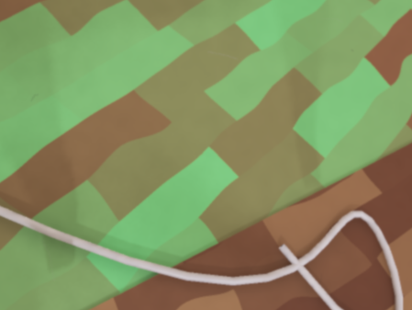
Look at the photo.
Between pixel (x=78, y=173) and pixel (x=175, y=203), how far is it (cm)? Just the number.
4.9
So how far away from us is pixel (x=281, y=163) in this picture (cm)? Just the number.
19.8
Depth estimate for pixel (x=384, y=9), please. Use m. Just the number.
0.276
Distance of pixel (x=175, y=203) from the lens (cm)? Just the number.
17.6
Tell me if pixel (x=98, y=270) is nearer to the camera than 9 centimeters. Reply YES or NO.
NO
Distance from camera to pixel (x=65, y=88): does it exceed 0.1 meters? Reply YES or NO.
YES
